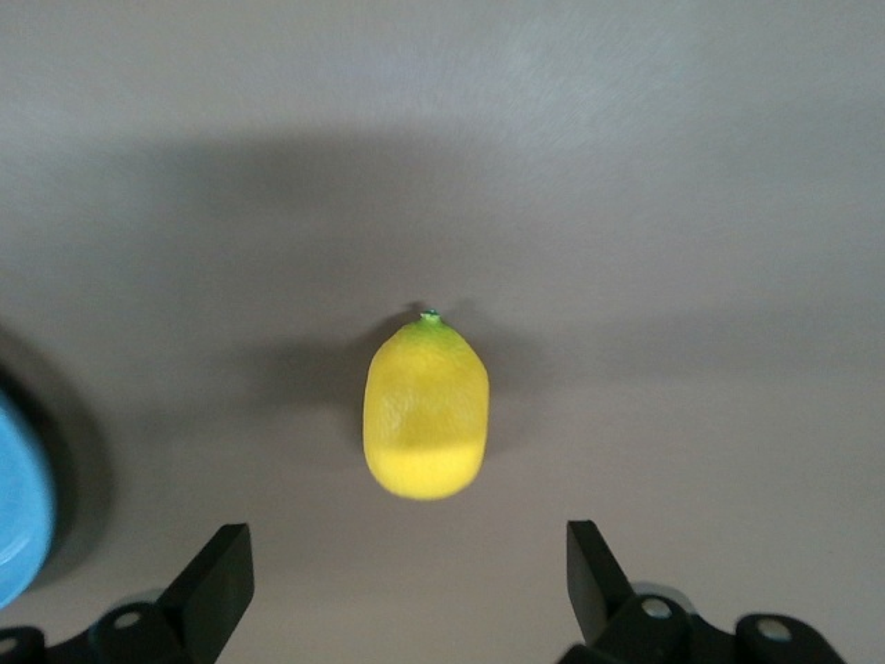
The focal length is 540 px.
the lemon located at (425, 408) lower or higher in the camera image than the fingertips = higher
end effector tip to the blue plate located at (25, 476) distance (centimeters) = 25.3
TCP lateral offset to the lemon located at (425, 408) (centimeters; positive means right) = 0.2
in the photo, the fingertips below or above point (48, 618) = above
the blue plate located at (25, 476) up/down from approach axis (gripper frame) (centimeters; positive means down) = 3.2
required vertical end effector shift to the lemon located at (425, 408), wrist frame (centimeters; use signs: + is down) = -1.8
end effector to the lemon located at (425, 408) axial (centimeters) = 7.6
